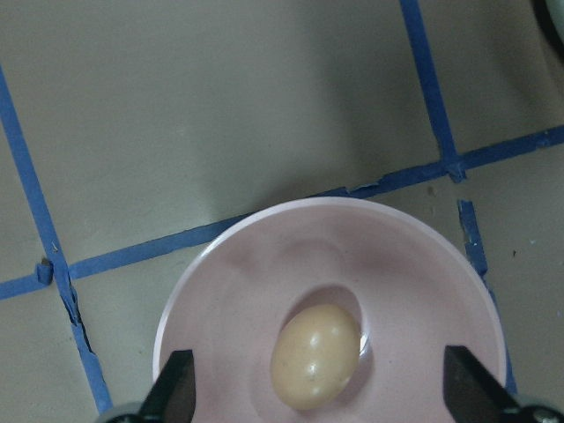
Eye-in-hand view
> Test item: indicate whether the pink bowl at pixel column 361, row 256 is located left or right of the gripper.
Right.
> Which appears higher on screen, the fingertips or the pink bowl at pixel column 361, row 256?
The pink bowl at pixel column 361, row 256.
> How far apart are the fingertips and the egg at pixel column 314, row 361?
0.046 m.
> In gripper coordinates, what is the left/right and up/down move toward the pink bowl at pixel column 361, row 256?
Right 0.029 m / up 0.028 m.
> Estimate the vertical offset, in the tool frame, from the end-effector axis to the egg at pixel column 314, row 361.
Down 0.021 m.
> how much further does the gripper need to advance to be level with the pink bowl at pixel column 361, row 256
0.063 m.
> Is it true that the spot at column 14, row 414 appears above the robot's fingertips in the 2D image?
No.
